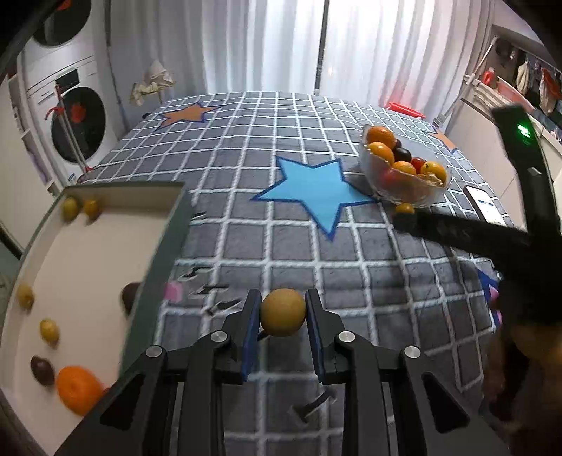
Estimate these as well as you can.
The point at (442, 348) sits 12.4 cm from the camera.
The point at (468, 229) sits 8.1 cm from the camera.
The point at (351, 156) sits 27.5 cm from the camera.
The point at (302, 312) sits 10.2 cm from the camera.
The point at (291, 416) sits 10.1 cm from the camera.
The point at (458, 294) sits 15.2 cm from the camera.
